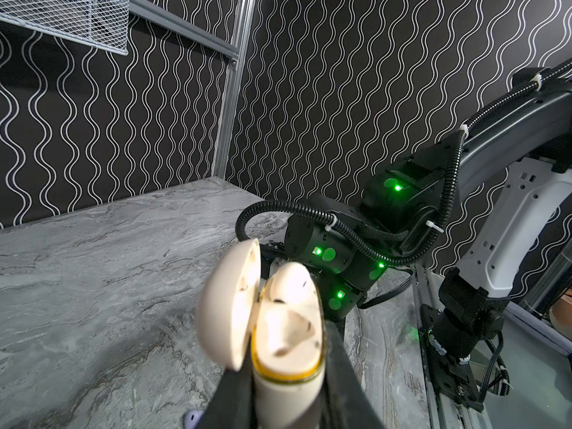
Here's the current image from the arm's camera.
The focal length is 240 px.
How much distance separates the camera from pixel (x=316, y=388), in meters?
0.067 m
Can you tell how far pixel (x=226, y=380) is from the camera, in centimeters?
6.9 cm
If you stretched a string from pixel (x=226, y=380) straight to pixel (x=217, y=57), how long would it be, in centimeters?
86.0 cm
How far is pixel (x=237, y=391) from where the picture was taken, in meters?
0.066 m
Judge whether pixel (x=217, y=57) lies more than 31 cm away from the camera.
yep
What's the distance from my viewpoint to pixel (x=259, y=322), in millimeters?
72 mm
